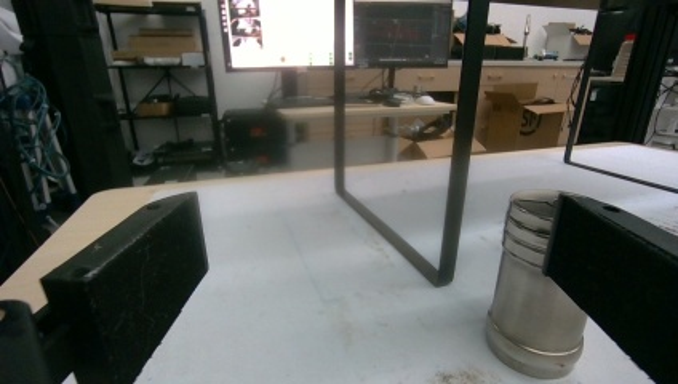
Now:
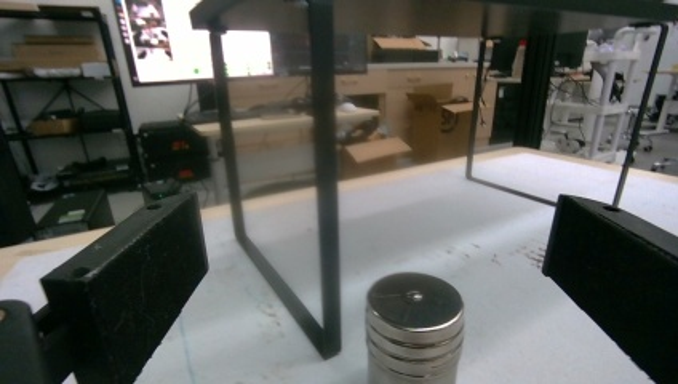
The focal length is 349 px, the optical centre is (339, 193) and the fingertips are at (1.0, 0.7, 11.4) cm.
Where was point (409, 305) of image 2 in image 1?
[556, 207]
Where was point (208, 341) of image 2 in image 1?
[324, 262]
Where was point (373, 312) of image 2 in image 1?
[521, 210]
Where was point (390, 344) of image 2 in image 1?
[535, 237]
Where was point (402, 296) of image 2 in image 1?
[546, 202]
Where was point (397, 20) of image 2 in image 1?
out of view
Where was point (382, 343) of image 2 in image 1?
[526, 237]
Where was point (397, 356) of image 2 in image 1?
[540, 248]
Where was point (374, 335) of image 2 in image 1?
[518, 231]
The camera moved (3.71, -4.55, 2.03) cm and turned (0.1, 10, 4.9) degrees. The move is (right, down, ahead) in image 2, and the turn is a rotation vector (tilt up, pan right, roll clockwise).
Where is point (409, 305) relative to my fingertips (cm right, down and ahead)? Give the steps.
Match in image 1: (556, 207)
Lens distortion: small
Without the rotation = (556, 207) rotated by (-0.1, -10, -4.9) degrees = (480, 192)
Parallax in y = 192 - 305 = -113 px
Pixels from centre = 192 - 193 = -1 px
Depth = (focal length * move down - pixels from centre * move ahead) / parallax = (349 * (-4.55) - (-1) * 2.03) / (-113) = (-1587.95 - (-2.03)) / (-113) = -1585.92 / (-113) = 14.0 cm
Right of the camera = (x - centre x) * depth / focal length = (409 - 339) * 14.0 / 349 = 2.8 cm
Down from the camera = (y - centre y) * depth / focal length = (305 - 193) * 14.0 / 349 = 4.5 cm
From the fingertips = (right, down, depth) - fingertips = (2.8, 4.5, 14.0) - (1.0, 0.7, 11.4) = (1.8, 3.8, 2.6) cm
Between the fingers? no
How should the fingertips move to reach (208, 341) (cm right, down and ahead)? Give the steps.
Match in image 1: (324, 262)
Lens distortion: small
Without the rotation = (324, 262) rotated by (-0.1, -10, -4.9) degrees = (268, 268)
Parallax in y = 268 - 341 = -73 px
Pixels from centre = 268 - 193 = 75 px
Depth = (focal length * move down - pixels from centre * move ahead) / parallax = (349 * (-4.55) - 75 * 2.03) / (-73) = (-1587.95 - 152.25) / (-73) = -1740.2 / (-73) = 23.8 cm
Right of the camera = (x - centre x) * depth / focal length = (208 - 339) * 23.8 / 349 = -8.9 cm
Down from the camera = (y - centre y) * depth / focal length = (341 - 193) * 23.8 / 349 = 10.1 cm
From the fingertips = (right, down, depth) - fingertips = (-8.9, 10.1, 23.8) - (1.0, 0.7, 11.4) = (-9.9, 9.4, 12.4) cm
Between the fingers? no
